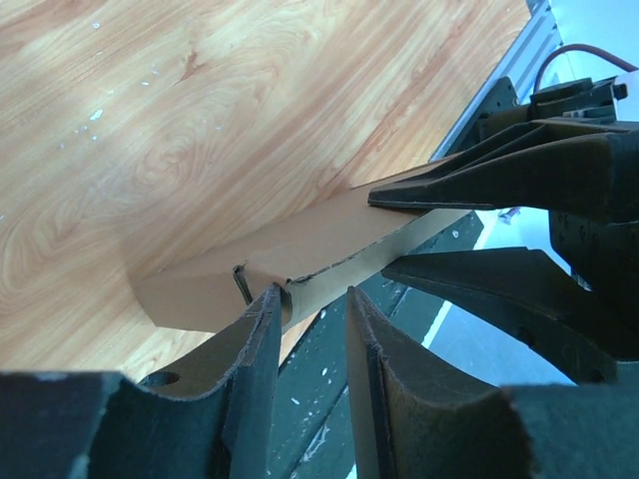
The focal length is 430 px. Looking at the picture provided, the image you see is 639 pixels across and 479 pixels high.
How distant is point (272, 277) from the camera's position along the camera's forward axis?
150 mm

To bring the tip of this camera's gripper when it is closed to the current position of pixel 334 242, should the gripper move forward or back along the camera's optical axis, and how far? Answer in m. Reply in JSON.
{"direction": "forward", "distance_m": 0.023}

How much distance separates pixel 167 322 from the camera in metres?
0.244

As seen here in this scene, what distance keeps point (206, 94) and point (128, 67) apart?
5.2cm

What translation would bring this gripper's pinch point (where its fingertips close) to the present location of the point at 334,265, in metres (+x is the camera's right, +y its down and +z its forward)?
(0.008, -0.009, 0.013)

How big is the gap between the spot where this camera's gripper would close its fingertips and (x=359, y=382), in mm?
56

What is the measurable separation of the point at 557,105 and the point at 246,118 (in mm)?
290

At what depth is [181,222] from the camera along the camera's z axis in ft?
0.932

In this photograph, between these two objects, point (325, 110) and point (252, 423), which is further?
point (325, 110)

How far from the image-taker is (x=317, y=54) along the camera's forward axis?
0.362m

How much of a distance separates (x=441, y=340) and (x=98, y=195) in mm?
353

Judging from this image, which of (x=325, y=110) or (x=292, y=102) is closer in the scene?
(x=292, y=102)

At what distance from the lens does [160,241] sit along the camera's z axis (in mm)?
275

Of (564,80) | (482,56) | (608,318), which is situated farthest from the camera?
(564,80)

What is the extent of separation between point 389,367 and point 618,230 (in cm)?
9.7

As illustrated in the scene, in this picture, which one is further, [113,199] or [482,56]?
[482,56]

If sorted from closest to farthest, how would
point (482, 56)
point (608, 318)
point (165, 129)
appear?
point (608, 318) → point (165, 129) → point (482, 56)

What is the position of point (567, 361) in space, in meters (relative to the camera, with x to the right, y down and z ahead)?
(0.080, 0.039, 0.138)

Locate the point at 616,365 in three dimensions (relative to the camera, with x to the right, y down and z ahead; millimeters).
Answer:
(81, 34, 116)

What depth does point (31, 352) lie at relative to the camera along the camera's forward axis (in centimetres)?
22.9

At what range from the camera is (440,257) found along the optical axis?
204 mm

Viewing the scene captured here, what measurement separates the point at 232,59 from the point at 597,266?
0.268 meters

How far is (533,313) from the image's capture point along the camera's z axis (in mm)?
149

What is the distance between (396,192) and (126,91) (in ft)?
0.604

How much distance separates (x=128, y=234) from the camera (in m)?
0.263

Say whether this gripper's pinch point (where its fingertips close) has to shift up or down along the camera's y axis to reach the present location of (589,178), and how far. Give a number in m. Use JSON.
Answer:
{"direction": "up", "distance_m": 0.035}

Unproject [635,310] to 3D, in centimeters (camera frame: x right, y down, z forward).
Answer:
(9.3, 2.1, 12.6)
